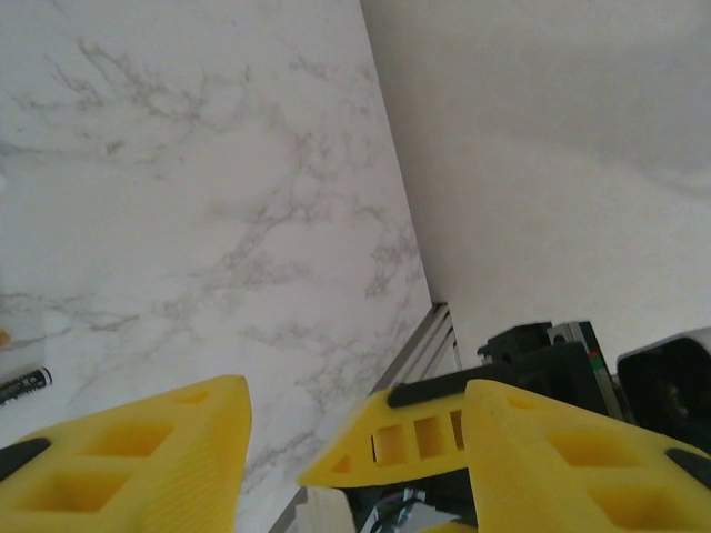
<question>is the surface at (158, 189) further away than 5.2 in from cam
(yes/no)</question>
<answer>Yes</answer>
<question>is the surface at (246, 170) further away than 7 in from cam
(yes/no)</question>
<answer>Yes</answer>
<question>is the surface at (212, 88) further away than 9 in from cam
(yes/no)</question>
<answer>Yes</answer>
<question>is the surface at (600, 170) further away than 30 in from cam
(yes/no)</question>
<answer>No</answer>
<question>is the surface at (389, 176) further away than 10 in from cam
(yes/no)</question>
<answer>Yes</answer>
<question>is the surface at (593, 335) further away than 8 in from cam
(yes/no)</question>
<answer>No</answer>
